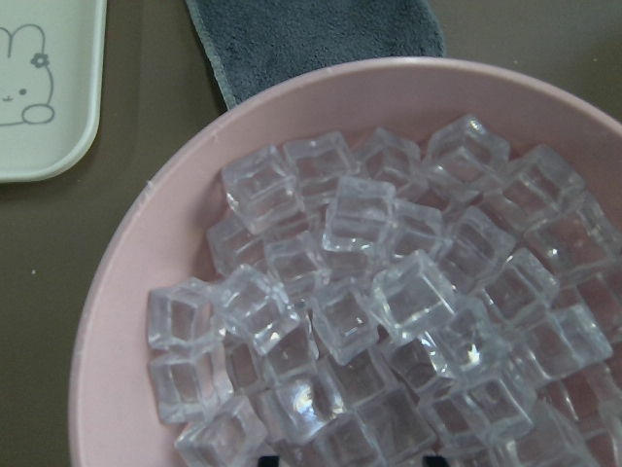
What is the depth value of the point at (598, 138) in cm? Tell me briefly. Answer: Looks like 14.9cm.
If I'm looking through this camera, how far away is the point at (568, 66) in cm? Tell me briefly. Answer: Approximately 25.0cm.
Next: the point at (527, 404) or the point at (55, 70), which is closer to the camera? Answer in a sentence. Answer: The point at (527, 404) is nearer.
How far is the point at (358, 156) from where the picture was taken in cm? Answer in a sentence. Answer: Its depth is about 17.9cm.
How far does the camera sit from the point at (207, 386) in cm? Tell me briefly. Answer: Maybe 16.4cm.
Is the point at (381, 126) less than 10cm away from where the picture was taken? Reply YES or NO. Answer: NO
